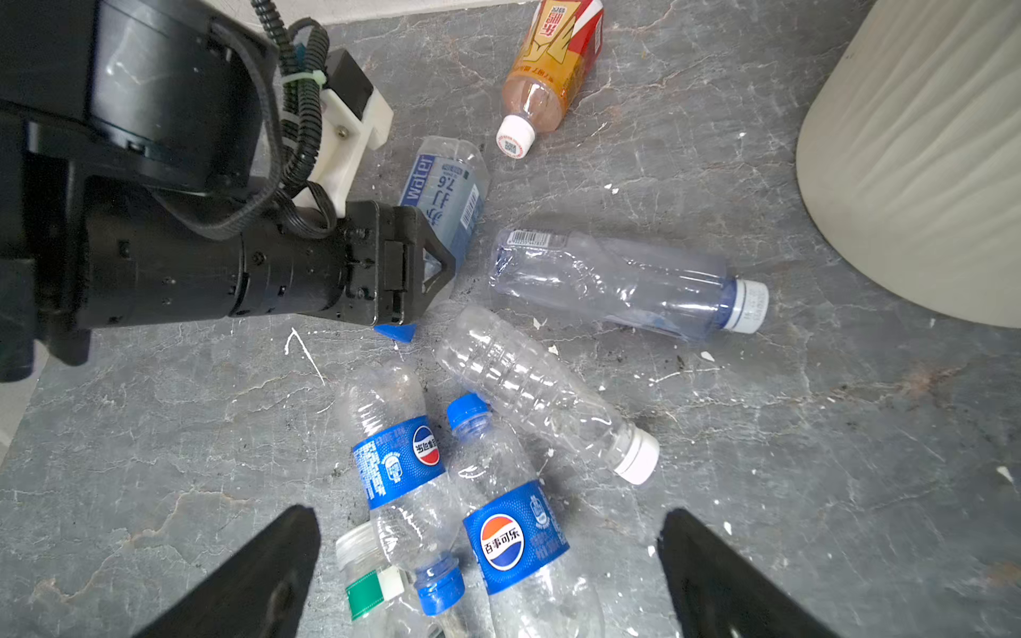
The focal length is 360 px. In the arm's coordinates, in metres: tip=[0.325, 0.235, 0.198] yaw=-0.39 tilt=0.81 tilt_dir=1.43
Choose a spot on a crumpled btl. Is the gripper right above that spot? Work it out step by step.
Crumpled btl: pixel (608, 282)
Going straight down, the gripper lands at: (547, 469)
Offset right in the picture ≈ 0.051 m
Offset up in the picture ≈ 0.115 m
Picture right, in the arm's axes = (cos(yaw), sin(yaw)) = (cos(-0.39), sin(-0.39)) = (0.925, -0.380)
Picture up, in the arm's axes = (-sin(yaw), cos(yaw)) = (0.380, 0.925)
Move = offset right * picture right + offset up * picture up = 0.051 * (0.925, -0.380) + 0.115 * (0.380, 0.925) = (0.091, 0.087) m
New position = tip + move = (0.325, 0.235) + (0.091, 0.087) = (0.416, 0.322) m
Distance to move = sqrt(0.091^2 + 0.087^2) = 0.126 m
Lined up (within 0.02 m)? 0.126 >= 0.02, so no
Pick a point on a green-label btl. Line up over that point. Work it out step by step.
Green-label btl: pixel (370, 590)
Going straight down, the gripper lands at: (547, 469)
Offset right in the picture ≈ -0.117 m
Offset up in the picture ≈ -0.069 m
Picture right, in the arm's axes = (cos(yaw), sin(yaw)) = (cos(-0.39), sin(-0.39)) = (0.925, -0.380)
Picture up, in the arm's axes = (-sin(yaw), cos(yaw)) = (0.380, 0.925)
Move = offset right * picture right + offset up * picture up = -0.117 * (0.925, -0.380) + (-0.069) * (0.380, 0.925) = (-0.134, -0.019) m
New position = tip + move = (0.325, 0.235) + (-0.134, -0.019) = (0.191, 0.216) m
Distance to move = sqrt((-0.134)^2 + (-0.019)^2) = 0.135 m
Lined up before moving (within 0.02 m)? 0.135 >= 0.02, so no
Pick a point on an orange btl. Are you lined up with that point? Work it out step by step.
Orange btl: pixel (552, 60)
Going straight down, the gripper lands at: (547, 469)
Offset right in the picture ≈ 0.026 m
Offset up in the picture ≈ 0.295 m
Picture right, in the arm's axes = (cos(yaw), sin(yaw)) = (cos(-0.39), sin(-0.39)) = (0.925, -0.380)
Picture up, in the arm's axes = (-sin(yaw), cos(yaw)) = (0.380, 0.925)
Move = offset right * picture right + offset up * picture up = 0.026 * (0.925, -0.380) + 0.295 * (0.380, 0.925) = (0.136, 0.263) m
New position = tip + move = (0.325, 0.235) + (0.136, 0.263) = (0.461, 0.498) m
Distance to move = sqrt(0.136^2 + 0.263^2) = 0.296 m
Lined up (within 0.02 m)? 0.296 >= 0.02, so no
